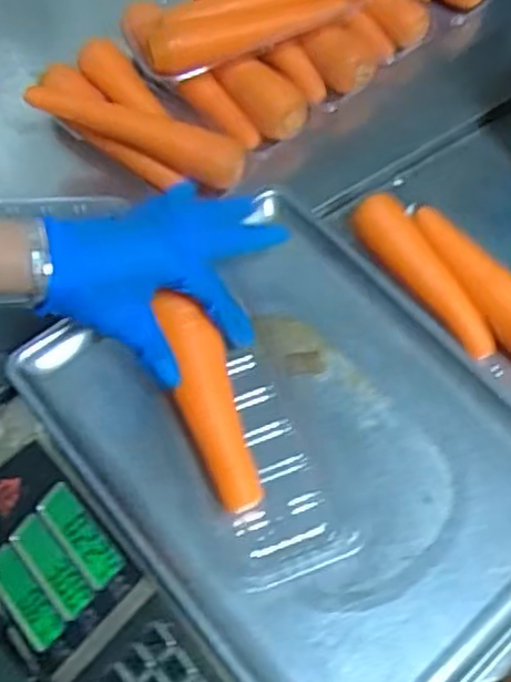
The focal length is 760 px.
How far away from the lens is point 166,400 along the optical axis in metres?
0.511

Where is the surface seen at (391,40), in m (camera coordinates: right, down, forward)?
(0.143, -0.314, 0.786)

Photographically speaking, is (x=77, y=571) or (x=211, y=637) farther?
(x=77, y=571)

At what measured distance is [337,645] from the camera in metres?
0.442

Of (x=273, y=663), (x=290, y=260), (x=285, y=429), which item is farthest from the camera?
(x=290, y=260)

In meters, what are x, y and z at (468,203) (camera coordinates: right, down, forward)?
(0.201, -0.130, 0.712)

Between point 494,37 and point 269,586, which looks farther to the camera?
point 494,37

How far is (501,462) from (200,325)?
8.39 inches

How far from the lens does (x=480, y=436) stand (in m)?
0.497

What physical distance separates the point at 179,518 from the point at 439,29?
0.583 m

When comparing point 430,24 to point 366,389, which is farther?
point 430,24

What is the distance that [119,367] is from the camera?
528 mm

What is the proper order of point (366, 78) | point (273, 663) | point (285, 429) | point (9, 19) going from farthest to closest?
point (9, 19)
point (366, 78)
point (285, 429)
point (273, 663)

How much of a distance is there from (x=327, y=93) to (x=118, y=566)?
0.480m

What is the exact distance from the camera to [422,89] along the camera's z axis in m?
0.775

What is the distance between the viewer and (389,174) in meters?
0.712

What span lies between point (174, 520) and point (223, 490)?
0.114ft

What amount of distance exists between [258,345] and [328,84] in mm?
328

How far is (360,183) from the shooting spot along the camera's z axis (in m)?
0.708

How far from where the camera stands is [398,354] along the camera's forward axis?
526 mm

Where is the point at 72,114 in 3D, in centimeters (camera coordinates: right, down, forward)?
(-16.3, -20.2, 68.2)

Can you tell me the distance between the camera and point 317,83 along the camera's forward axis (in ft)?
2.393

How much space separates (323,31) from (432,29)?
0.439ft
